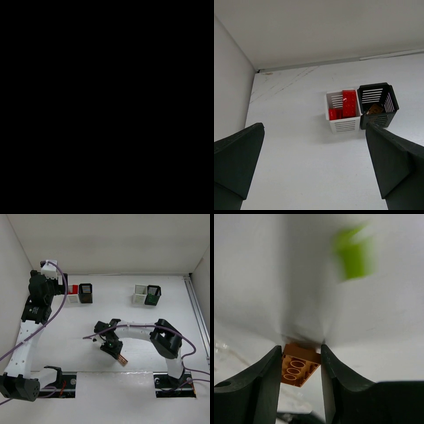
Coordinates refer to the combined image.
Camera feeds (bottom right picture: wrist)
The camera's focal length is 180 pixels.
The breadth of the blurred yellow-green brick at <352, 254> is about 1.6 centimeters.
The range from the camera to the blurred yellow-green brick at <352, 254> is 8.4 centimeters.
